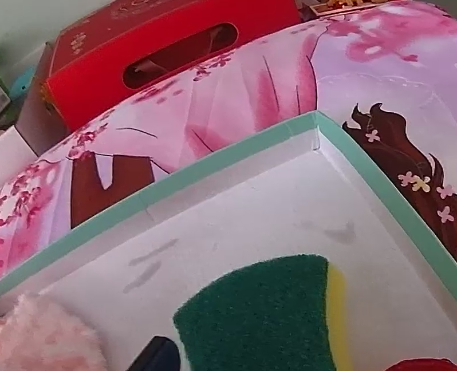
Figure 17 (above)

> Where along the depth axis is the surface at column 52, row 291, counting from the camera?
219mm
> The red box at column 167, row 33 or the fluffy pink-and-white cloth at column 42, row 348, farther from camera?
The red box
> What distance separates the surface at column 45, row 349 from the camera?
156mm
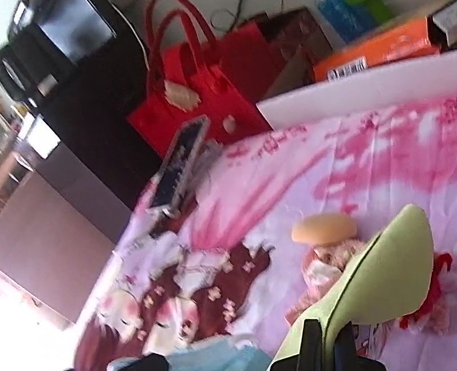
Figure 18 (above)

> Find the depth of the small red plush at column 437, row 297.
182mm
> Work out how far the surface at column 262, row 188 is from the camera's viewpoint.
407mm
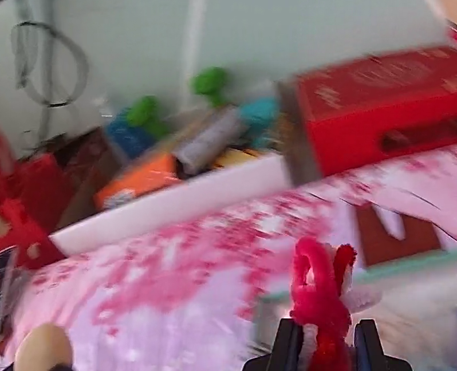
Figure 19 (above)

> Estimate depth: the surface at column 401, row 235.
304mm
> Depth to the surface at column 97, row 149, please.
758mm
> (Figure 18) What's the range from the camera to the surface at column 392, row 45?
365mm
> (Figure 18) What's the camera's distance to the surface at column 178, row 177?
516mm
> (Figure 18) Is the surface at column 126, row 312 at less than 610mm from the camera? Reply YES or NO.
YES
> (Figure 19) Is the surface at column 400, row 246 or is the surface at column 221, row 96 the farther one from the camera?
The surface at column 221, row 96
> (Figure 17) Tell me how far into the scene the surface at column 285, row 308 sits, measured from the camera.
120mm
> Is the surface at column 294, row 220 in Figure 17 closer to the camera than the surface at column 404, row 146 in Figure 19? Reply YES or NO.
YES
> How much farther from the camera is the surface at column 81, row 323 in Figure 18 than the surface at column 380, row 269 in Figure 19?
211mm
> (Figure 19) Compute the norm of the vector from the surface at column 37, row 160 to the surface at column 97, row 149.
165mm
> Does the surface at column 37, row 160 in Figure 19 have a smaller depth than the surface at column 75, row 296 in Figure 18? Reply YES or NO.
YES
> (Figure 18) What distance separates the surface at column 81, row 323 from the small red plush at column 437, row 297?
473mm
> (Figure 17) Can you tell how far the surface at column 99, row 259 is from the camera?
219mm
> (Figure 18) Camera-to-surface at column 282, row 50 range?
591mm
